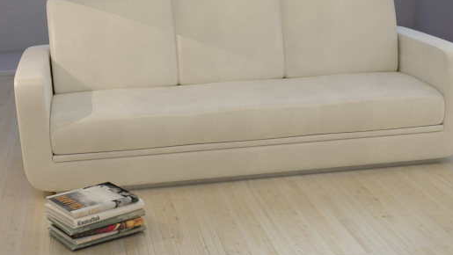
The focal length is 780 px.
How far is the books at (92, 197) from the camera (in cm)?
315.5
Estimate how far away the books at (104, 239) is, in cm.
320.5
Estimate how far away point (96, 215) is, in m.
3.15
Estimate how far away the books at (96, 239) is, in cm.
319.5
